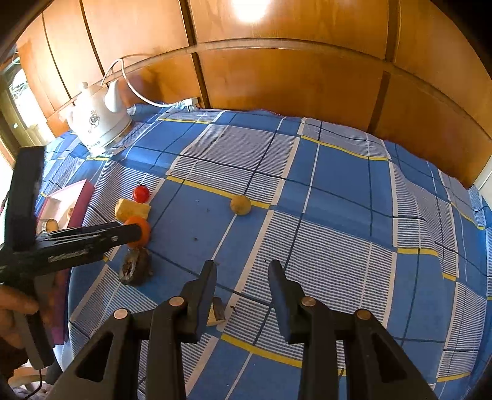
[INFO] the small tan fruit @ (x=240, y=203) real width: 24 millimetres
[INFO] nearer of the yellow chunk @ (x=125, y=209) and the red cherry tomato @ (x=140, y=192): the yellow chunk
